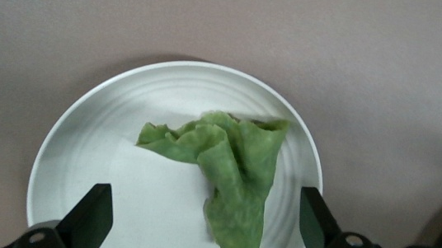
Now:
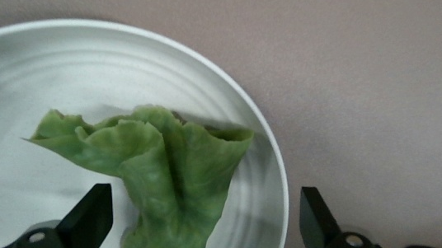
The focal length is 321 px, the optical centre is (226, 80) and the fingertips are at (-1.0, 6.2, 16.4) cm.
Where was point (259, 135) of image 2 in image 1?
[293, 123]
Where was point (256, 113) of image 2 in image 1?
[289, 108]
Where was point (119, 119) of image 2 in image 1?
[195, 124]
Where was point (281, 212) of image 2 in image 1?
[317, 176]
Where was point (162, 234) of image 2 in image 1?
[234, 199]
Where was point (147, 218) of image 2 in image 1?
[223, 190]
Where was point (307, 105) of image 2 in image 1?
[329, 95]
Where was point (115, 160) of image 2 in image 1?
[194, 152]
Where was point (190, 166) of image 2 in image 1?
[247, 151]
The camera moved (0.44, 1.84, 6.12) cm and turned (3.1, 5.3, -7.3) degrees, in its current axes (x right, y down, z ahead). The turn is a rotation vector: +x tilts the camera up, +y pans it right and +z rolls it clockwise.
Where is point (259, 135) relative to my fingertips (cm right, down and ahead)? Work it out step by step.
In image 1: (293, 123)
Lens distortion: small
Corrected for the turn = (293, 123) rotated by (-3.1, -5.3, 7.3) degrees = (256, 146)
Disparity in y = 146 − 135 = 11 px
Pixels from centre = 146 − 80 = 66 px
Depth = (focal length × move down − pixels from centre × move ahead) / disparity = (321 × 1.84 − 66 × 6.12) / 11 = (590.64 − 403.92) / 11 = 186.72 / 11 = 17.0 cm
Right of the camera = (x − centre x) × depth / focal length = (259 − 226) × 17.0 / 321 = 1.7 cm
Down from the camera = (y − centre y) × depth / focal length = (135 − 80) × 17.0 / 321 = 2.9 cm
From the fingertips = (right, down, depth) − fingertips = (1.7, 2.9, 17.0) − (-1.0, 6.2, 16.4) = (2.7, -3.3, 0.6) cm
Would closing now pinch that exact spot? no
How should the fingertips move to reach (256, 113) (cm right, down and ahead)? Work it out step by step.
In image 1: (289, 108)
Lens distortion: small
Corrected for the turn = (289, 108) rotated by (-3.1, -5.3, 7.3) degrees = (254, 131)
Disparity in y = 131 − 113 = 18 px
Pixels from centre = 131 − 80 = 51 px
Depth = (focal length × move down − pixels from centre × move ahead) / disparity = (321 × 1.84 − 51 × 6.12) / 18 = (590.64 − 312.12) / 18 = 278.52 / 18 = 15.5 cm
Right of the camera = (x − centre x) × depth / focal length = (256 − 226) × 15.5 / 321 = 1.4 cm
Down from the camera = (y − centre y) × depth / focal length = (113 − 80) × 15.5 / 321 = 1.6 cm
From the fingertips = (right, down, depth) − fingertips = (1.4, 1.6, 15.5) − (-1.0, 6.2, 16.4) = (2.4, -4.6, -0.9) cm
Would closing now pinch that exact spot? no
